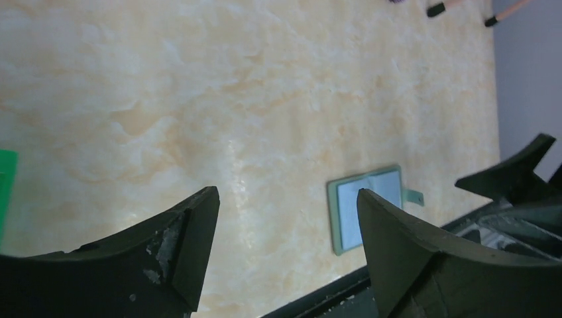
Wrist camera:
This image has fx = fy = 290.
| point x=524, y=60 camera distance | 0.662 meters. |
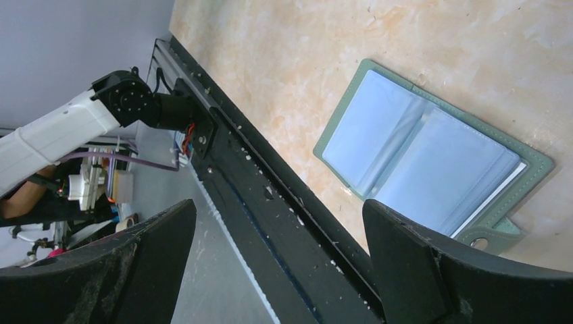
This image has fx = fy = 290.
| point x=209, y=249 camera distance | 0.476 meters. |
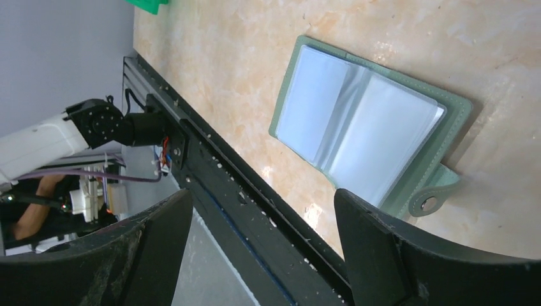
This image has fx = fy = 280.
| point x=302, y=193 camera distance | 0.283 meters. |
